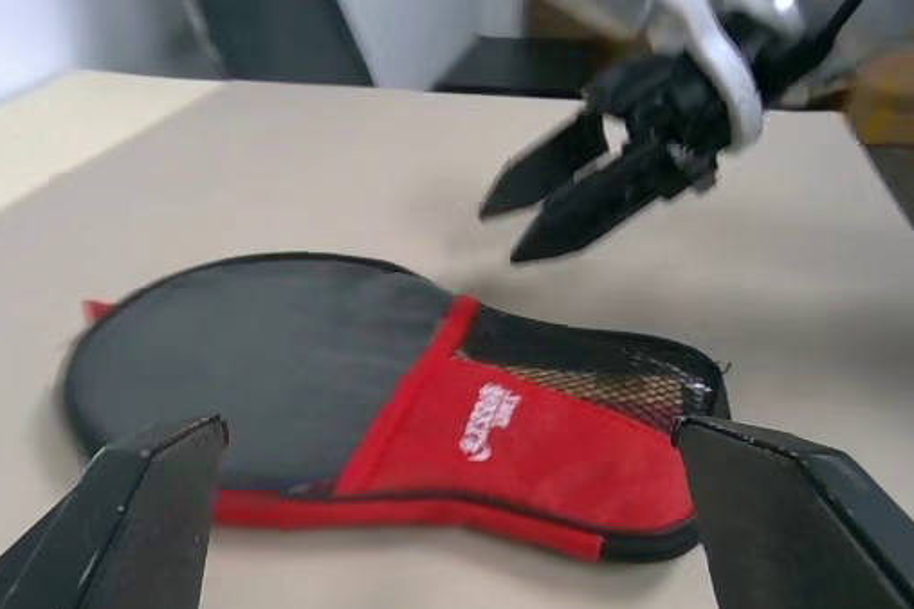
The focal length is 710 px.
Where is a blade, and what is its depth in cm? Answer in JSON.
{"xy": [548, 166], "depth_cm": 37.2}
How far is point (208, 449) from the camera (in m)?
0.097
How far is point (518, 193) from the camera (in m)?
0.379
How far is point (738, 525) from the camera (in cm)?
8.6
